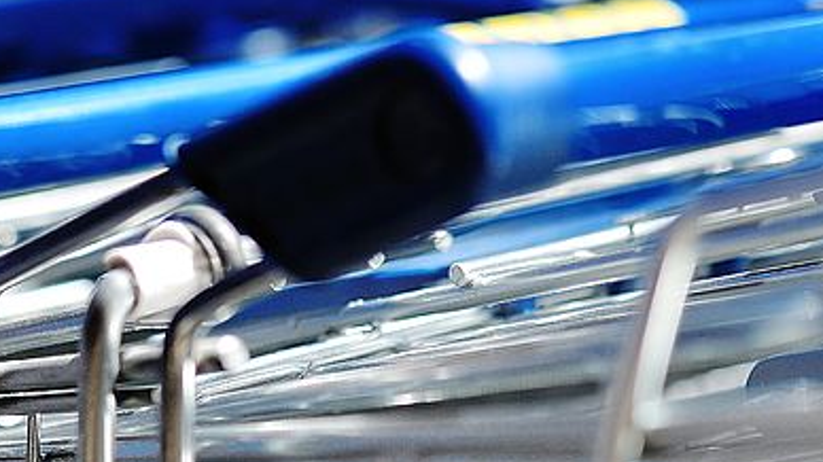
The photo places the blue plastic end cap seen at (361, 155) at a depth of 0.790 meters.
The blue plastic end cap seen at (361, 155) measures 0.041 meters across.
